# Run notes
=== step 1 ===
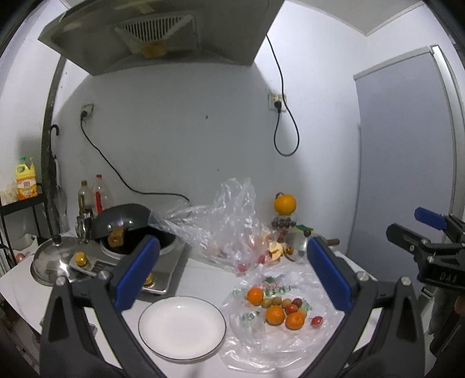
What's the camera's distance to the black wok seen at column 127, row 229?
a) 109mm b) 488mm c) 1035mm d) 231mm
b
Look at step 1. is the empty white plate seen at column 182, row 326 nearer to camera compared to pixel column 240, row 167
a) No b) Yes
b
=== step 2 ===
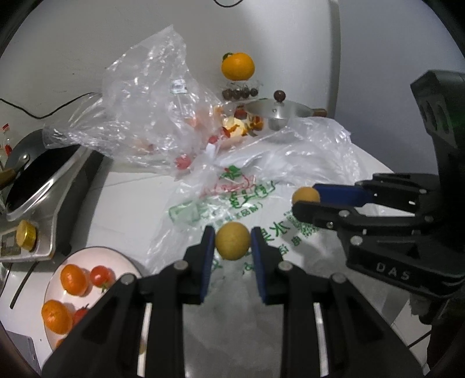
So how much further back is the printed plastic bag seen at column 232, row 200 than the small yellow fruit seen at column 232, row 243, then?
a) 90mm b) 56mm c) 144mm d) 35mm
c
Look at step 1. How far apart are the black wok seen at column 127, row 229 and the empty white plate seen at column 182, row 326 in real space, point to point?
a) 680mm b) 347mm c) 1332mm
b
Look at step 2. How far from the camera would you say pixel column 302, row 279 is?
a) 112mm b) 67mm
b
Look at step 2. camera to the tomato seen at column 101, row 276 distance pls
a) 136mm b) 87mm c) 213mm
a
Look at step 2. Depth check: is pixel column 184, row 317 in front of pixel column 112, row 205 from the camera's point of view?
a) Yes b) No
a
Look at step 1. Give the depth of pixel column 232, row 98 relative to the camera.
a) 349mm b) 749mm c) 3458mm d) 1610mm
b
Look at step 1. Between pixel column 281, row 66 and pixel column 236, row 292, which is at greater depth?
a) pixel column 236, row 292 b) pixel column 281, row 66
b
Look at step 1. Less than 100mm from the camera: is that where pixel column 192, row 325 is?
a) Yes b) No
b
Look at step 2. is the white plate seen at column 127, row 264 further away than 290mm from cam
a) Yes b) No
b
